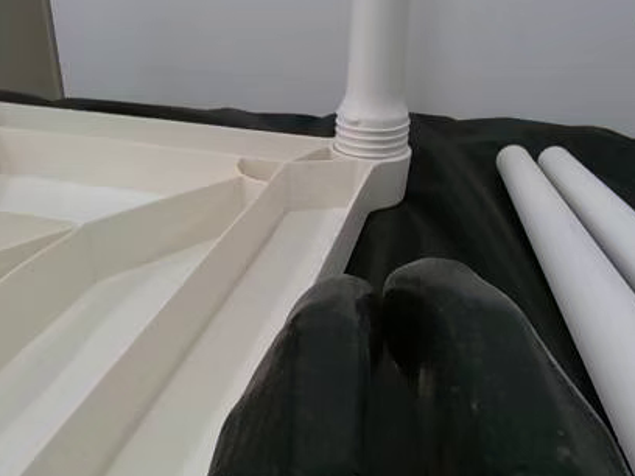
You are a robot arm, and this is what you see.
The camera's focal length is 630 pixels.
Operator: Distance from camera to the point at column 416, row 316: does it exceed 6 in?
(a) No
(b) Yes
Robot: (a)
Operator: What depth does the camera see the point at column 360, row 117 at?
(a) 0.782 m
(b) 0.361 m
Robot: (b)
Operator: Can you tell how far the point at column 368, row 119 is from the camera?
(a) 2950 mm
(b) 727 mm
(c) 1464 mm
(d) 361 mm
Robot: (d)
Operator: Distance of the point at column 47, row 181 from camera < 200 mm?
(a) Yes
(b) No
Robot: (b)
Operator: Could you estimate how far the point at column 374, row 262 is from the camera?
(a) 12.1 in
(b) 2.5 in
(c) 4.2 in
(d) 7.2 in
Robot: (a)
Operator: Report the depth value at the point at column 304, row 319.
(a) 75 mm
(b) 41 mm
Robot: (a)
